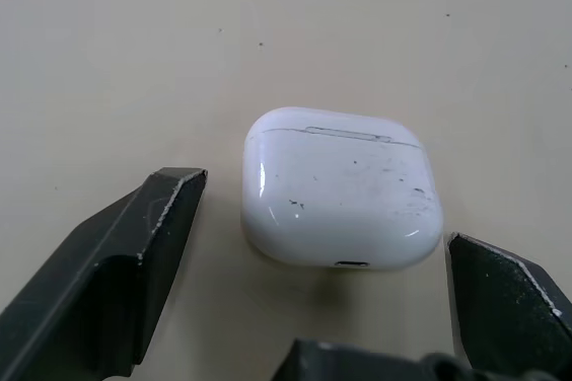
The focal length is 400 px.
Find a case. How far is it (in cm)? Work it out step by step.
Pixel: (336, 192)
Opposite edges: (242, 183), (438, 194)
Size in pixels = sqrt((438 - 242)^2 + (194 - 183)^2) = 196 px
True size: about 4.6 cm
Depth = focal length * true size / size in pixels = 400 * 4.6 / 196 = 9.4 cm
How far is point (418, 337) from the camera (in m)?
0.099
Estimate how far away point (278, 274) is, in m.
0.100
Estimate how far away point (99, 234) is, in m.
0.065
